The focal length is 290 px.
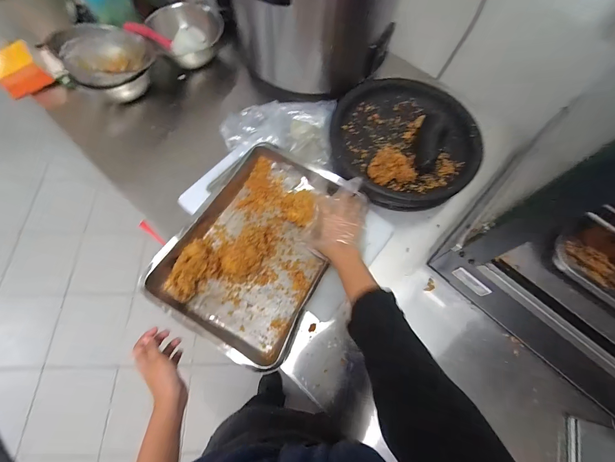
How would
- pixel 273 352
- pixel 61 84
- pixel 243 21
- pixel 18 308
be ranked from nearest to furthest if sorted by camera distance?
pixel 273 352
pixel 243 21
pixel 61 84
pixel 18 308

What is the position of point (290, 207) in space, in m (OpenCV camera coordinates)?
(-0.036, -0.049, 0.603)

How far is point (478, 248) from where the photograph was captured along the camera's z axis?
430 mm

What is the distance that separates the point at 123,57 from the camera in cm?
69.1

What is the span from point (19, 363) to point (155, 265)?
1.517 m

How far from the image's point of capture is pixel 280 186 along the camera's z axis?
0.619 meters

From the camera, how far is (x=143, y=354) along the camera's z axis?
1.406 ft

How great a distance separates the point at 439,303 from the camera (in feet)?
2.249

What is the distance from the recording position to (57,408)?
3.989 ft

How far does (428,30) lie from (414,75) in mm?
118

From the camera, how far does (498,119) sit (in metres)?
0.702

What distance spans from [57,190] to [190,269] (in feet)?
4.980

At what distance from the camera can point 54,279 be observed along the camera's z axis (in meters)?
1.511

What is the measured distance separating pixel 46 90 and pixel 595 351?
4.054ft

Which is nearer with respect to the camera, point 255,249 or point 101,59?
point 255,249

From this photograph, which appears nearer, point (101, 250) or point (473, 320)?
point (473, 320)

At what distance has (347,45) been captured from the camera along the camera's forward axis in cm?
64.4

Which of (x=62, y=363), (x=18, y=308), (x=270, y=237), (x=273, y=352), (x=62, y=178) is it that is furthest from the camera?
(x=62, y=178)

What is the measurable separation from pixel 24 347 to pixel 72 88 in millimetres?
1369

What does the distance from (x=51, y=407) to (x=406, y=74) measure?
1.893 m

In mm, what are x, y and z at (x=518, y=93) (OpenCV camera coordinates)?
(486, -316, 658)

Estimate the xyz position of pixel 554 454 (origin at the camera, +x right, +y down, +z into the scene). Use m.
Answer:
(0.398, 0.360, 0.460)

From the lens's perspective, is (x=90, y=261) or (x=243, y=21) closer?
(x=243, y=21)
